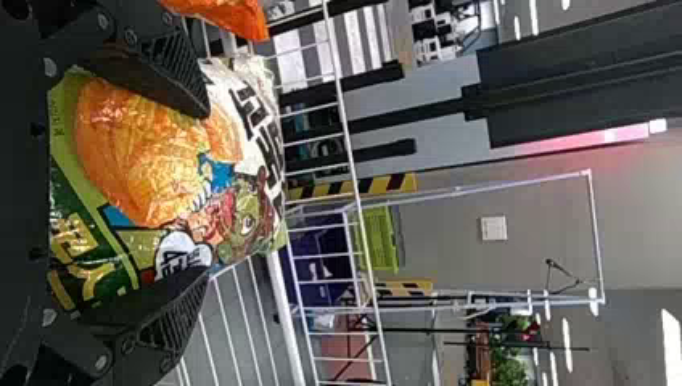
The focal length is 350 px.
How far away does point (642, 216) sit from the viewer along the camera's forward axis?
1.619 m

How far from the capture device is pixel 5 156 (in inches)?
3.27

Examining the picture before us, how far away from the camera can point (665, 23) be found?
98.0 cm

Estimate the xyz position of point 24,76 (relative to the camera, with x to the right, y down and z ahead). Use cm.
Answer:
(-7.9, -2.9, 8.6)

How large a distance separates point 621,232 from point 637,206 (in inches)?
5.44

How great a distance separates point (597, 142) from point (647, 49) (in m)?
0.803

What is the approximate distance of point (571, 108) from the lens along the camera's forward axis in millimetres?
1074

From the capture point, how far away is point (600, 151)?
1.652m

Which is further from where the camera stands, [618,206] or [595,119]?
[618,206]

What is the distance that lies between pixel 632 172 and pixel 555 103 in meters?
0.900

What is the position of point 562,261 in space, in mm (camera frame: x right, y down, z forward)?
(1116, 353, 1745)

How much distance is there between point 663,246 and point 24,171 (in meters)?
2.203

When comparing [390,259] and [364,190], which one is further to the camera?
[364,190]

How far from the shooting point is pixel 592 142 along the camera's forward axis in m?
1.668

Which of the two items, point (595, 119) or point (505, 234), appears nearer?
point (595, 119)

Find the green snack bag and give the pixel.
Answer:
(161,161)

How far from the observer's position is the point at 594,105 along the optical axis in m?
1.055

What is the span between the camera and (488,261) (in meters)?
1.876
